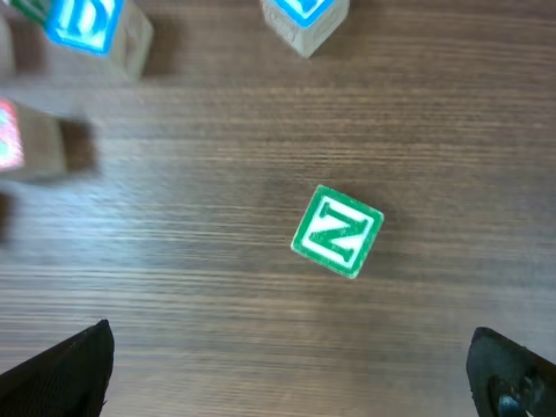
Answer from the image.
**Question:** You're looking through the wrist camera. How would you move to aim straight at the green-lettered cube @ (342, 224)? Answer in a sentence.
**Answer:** Centering the claw on the green-lettered cube @ (342, 224) means moving it 2.1 centimetres right and 0.2 centimetres up.

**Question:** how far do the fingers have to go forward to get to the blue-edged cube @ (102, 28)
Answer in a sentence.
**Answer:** Counting only the direction the gripper points, the blue-edged cube @ (102, 28) is ahead of the jaw tips by 10.5 centimetres.

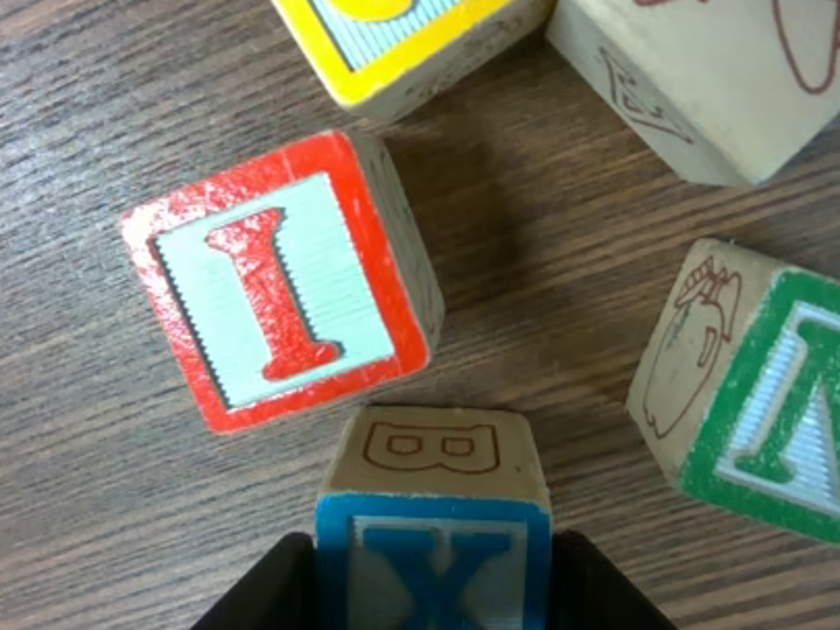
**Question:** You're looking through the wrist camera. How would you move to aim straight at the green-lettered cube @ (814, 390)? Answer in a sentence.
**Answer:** Centering the claw on the green-lettered cube @ (814, 390) means moving it 4.5 centimetres right and 3.2 centimetres up.

